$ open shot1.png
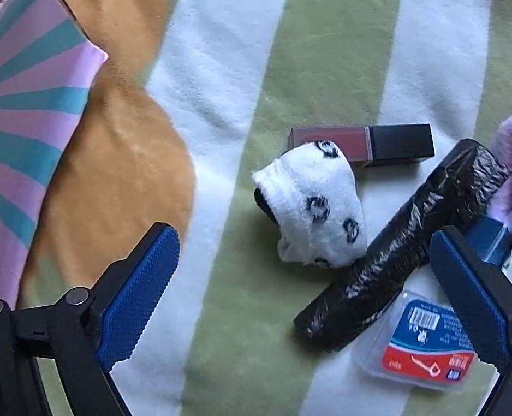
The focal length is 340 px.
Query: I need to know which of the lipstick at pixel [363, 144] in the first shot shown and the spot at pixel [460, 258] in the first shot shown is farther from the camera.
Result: the lipstick at pixel [363, 144] in the first shot shown
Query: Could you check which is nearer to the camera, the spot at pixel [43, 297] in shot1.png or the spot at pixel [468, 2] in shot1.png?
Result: the spot at pixel [468, 2] in shot1.png
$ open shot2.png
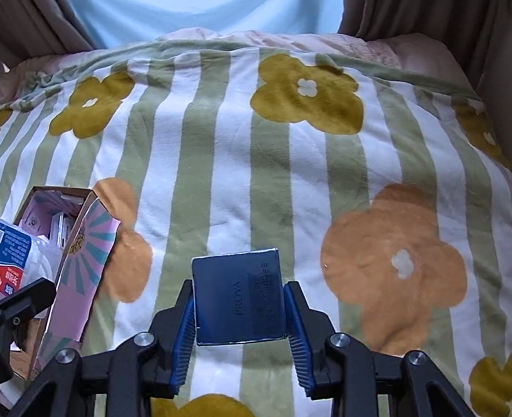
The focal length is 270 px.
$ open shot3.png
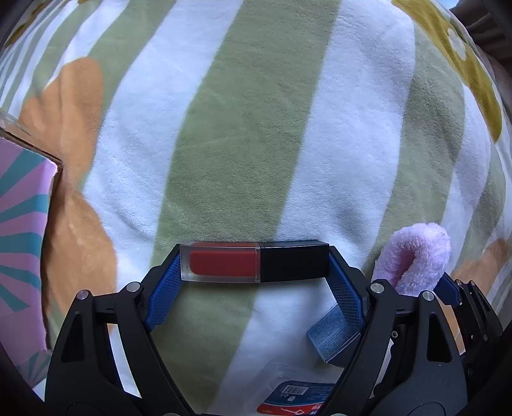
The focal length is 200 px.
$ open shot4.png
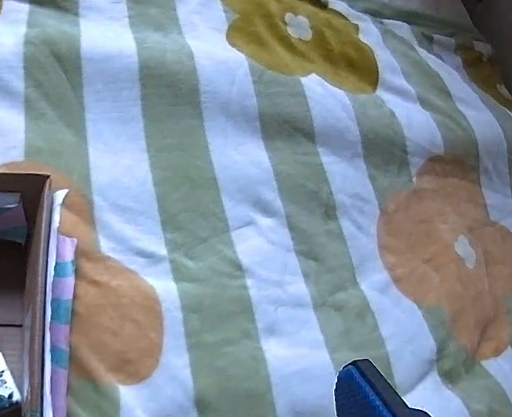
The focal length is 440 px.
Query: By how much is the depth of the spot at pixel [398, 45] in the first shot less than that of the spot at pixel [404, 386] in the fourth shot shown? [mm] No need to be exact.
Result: 232 millimetres
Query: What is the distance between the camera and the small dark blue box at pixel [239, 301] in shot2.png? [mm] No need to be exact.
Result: ~109 millimetres
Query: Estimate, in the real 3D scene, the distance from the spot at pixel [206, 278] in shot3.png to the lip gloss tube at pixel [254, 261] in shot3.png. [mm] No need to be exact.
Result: ~28 millimetres
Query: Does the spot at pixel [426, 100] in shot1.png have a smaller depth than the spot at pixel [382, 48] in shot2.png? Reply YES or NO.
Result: YES
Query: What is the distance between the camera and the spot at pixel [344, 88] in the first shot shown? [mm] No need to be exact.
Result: ~167 millimetres
